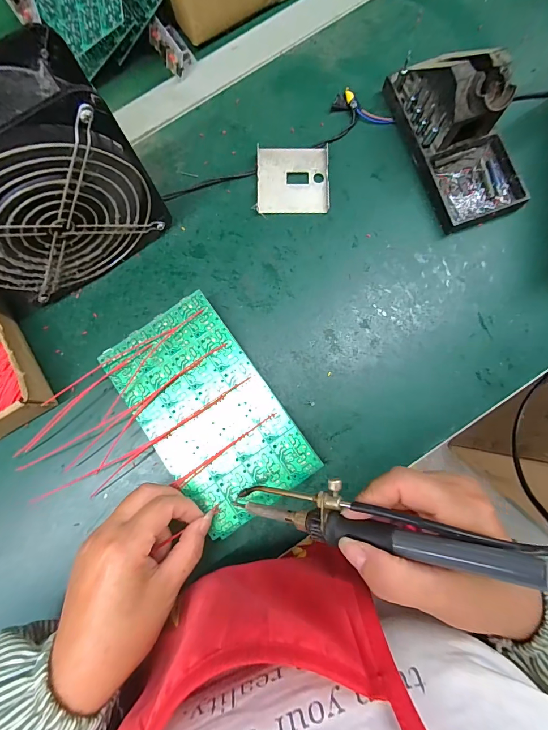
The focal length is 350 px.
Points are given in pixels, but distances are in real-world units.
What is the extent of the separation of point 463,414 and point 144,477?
28.9cm

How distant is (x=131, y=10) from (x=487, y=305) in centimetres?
45.4

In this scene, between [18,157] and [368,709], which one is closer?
[368,709]

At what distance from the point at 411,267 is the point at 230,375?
7.79 inches

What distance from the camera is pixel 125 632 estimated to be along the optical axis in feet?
0.670

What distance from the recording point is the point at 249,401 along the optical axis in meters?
0.289

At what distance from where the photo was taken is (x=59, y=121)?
0.198 metres

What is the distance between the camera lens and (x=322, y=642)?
19.0cm

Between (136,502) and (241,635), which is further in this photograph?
(136,502)

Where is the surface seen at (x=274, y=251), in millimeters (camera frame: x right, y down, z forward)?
(0, -108, 335)

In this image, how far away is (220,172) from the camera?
34.7 centimetres

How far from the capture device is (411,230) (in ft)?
1.100

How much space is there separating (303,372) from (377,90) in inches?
11.69

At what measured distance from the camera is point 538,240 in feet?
1.100

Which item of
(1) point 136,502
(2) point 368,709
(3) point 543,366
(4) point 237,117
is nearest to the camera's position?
(2) point 368,709

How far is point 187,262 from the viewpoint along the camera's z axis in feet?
1.098

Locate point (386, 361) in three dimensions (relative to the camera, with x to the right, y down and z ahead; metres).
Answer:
(0.102, -0.003, 0.318)

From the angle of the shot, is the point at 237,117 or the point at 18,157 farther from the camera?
the point at 237,117

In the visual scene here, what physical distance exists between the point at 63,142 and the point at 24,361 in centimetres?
17.7

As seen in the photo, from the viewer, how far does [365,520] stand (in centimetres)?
20.4

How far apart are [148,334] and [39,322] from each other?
0.393ft

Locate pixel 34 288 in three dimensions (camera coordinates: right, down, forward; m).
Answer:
(-0.203, -0.064, 0.297)

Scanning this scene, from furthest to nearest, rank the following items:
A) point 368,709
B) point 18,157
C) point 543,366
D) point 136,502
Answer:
point 543,366 > point 136,502 > point 18,157 > point 368,709
